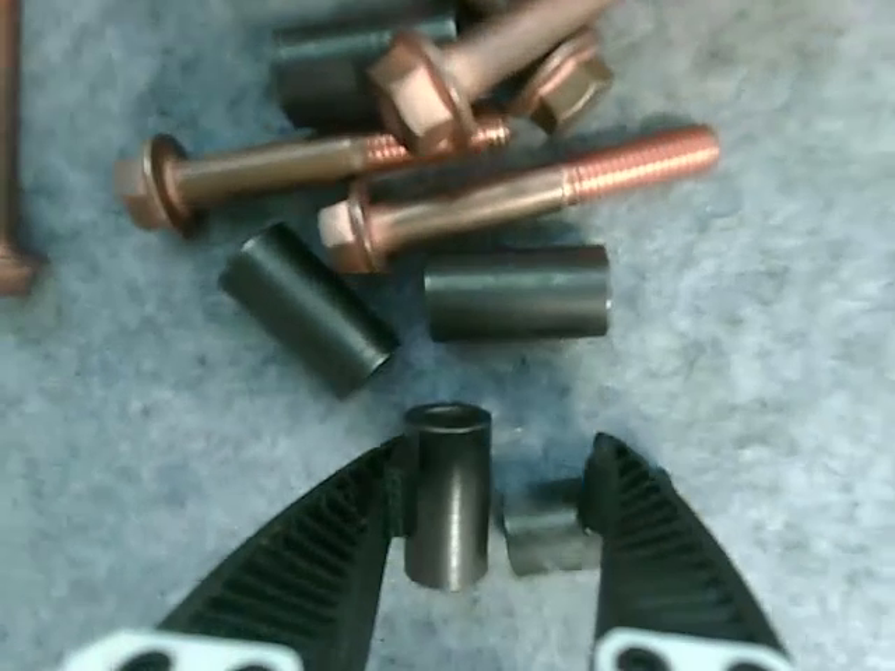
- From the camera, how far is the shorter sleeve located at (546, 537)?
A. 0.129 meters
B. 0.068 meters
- A
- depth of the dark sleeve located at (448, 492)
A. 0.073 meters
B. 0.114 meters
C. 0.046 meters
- B
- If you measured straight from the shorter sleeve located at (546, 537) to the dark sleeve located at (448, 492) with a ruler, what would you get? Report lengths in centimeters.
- 2.8 centimeters
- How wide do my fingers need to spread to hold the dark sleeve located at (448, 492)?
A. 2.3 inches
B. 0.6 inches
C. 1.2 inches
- B
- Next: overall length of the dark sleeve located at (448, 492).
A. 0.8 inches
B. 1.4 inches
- B
